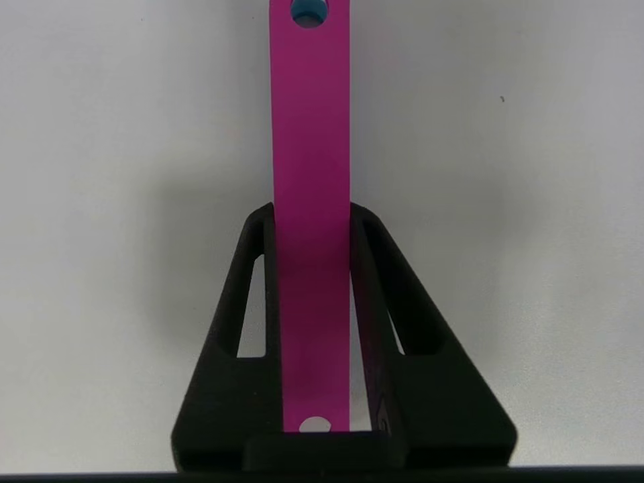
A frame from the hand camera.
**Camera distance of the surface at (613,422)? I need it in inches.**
5.4 inches

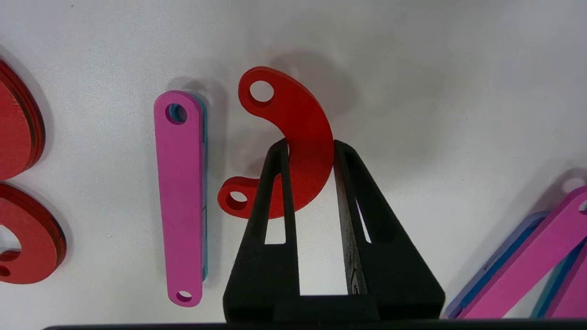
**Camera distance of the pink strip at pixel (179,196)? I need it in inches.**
5.7 inches

